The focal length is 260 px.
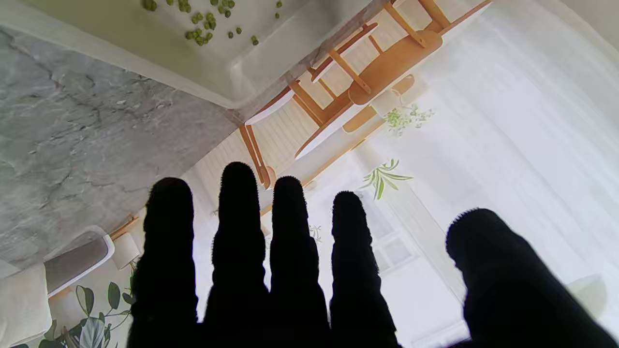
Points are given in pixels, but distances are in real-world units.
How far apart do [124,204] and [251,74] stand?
15.07 inches

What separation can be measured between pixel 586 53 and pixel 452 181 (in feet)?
0.869

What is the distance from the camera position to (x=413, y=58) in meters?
0.459

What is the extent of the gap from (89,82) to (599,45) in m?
0.635

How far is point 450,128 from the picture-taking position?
0.433 m

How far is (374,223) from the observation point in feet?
1.543

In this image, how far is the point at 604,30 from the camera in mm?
377

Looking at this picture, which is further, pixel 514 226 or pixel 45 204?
pixel 514 226

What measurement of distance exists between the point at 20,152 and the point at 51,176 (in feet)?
0.218

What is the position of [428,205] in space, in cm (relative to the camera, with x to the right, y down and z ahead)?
(20.9, 4.9, 44.0)

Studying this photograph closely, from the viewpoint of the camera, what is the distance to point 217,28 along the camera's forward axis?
0.759 ft

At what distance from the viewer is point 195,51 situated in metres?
0.231

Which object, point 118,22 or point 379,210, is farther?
point 379,210

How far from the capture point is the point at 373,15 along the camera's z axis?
1.581ft

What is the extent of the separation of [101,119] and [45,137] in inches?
1.69

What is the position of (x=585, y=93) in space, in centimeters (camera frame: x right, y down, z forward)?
(41.6, -12.2, 38.1)

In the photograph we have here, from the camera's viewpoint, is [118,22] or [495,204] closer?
[118,22]

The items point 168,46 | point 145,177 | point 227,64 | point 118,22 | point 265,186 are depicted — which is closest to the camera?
point 118,22

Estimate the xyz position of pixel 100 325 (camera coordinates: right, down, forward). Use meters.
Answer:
(-0.450, 0.332, 0.578)

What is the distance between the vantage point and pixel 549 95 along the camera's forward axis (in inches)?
15.53

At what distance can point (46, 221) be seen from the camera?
1.132 ft

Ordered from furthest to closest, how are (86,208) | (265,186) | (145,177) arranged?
1. (265,186)
2. (145,177)
3. (86,208)

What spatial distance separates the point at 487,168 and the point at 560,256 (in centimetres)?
15.9
